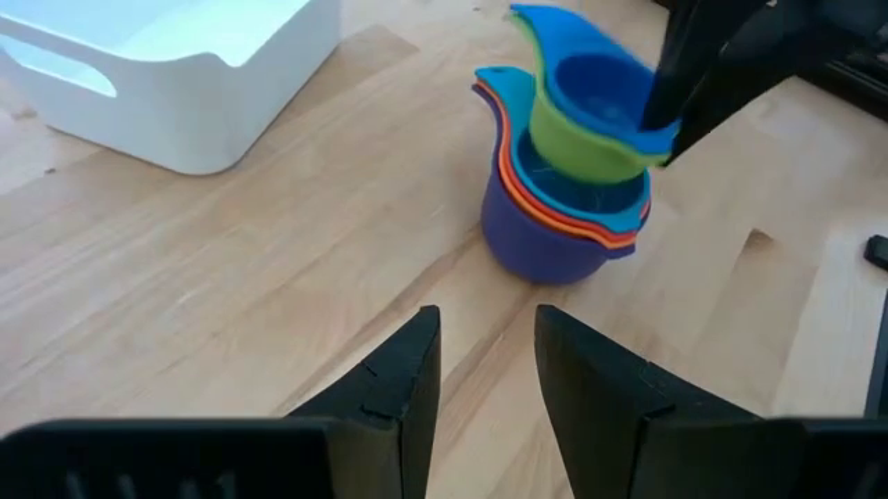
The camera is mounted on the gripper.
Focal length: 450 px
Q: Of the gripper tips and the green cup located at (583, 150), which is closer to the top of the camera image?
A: The green cup located at (583, 150)
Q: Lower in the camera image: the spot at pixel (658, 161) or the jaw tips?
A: The jaw tips
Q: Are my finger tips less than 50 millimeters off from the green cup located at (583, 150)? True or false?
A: False
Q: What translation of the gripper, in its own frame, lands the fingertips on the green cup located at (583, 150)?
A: 47 millimeters right; 32 millimeters up; 98 millimeters forward
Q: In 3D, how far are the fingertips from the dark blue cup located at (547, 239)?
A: Approx. 114 millimeters
